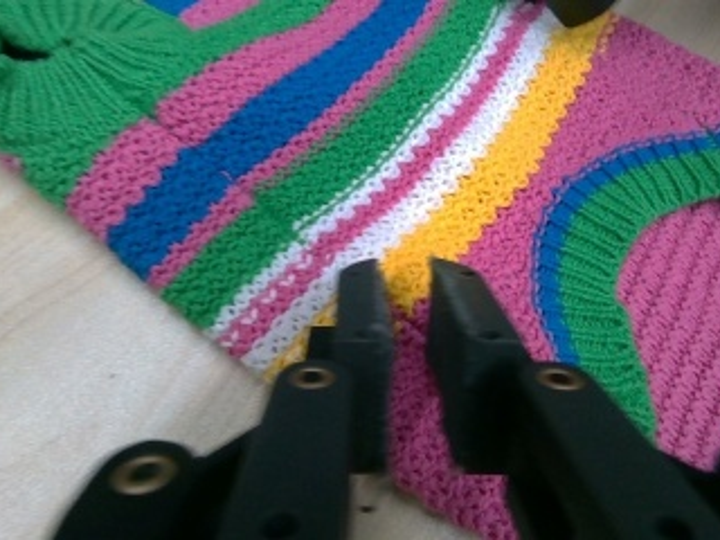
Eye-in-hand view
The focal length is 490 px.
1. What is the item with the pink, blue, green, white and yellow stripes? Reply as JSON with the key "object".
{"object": "knitted garment"}
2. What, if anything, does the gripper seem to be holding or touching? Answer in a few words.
Possibly touching the knitted fabric
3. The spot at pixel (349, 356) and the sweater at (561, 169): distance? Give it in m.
0.094 m
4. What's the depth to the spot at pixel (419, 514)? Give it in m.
0.106 m
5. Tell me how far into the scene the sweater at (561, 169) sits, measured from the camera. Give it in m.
0.135 m
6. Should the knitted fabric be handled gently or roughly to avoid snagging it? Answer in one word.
Gently
